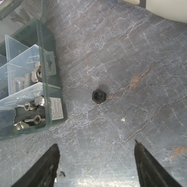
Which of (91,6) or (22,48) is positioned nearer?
(91,6)

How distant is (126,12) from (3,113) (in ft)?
1.027

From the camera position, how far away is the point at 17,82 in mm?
208

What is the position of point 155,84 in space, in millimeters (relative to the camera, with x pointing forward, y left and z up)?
(149, -88, 13)

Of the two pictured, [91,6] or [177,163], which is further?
[91,6]

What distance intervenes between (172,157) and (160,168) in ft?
0.315

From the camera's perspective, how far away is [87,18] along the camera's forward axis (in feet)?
0.687

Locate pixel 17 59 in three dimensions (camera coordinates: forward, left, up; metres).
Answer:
(0.199, 0.142, 0.060)

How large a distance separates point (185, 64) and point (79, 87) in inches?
6.45

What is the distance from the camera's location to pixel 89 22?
206mm

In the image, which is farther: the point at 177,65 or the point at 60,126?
the point at 60,126

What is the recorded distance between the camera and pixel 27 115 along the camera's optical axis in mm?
246

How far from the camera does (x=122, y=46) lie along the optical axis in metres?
0.174

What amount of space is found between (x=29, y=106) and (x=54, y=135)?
0.075 metres

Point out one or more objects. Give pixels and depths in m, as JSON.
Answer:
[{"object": "loose nut", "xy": [99, 96], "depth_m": 0.179}]

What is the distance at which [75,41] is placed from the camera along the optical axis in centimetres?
21.6

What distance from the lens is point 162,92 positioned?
0.144 meters

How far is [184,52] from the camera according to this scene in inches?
5.43
